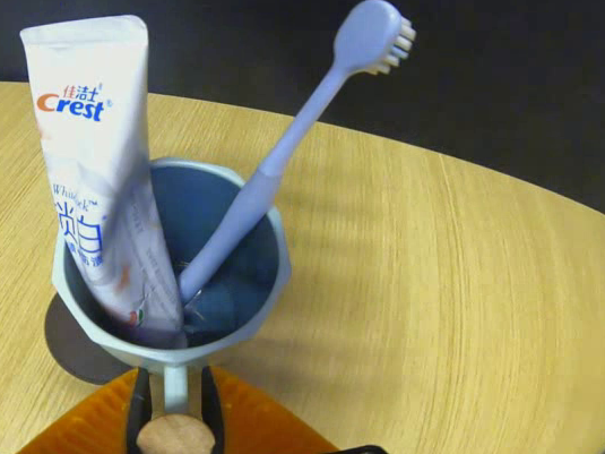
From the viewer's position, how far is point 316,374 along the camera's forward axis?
21.2 cm

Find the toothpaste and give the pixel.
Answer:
(98,157)

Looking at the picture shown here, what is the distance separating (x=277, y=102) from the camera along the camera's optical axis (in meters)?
0.347

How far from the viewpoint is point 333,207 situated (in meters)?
0.294

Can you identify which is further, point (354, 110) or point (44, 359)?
point (354, 110)

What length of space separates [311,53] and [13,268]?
12.40 inches

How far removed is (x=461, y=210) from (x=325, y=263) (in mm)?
161

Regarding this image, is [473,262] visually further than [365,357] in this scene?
Yes

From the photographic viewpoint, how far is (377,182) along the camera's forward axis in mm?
322

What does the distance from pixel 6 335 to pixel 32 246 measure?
8.1cm

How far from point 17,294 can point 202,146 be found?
8.42 inches

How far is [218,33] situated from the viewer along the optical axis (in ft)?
0.899

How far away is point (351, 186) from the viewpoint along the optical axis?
1.026 ft

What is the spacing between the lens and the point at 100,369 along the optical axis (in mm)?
169

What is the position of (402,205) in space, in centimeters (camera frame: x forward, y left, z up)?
(31.2, -8.9, 2.0)

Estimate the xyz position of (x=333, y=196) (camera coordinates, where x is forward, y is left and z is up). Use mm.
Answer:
(301, -26, 28)

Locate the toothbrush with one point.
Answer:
(291, 135)

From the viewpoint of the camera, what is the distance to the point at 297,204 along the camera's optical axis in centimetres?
29.1

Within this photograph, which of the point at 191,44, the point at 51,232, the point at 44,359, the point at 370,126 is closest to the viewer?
the point at 44,359

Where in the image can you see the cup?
(197, 200)
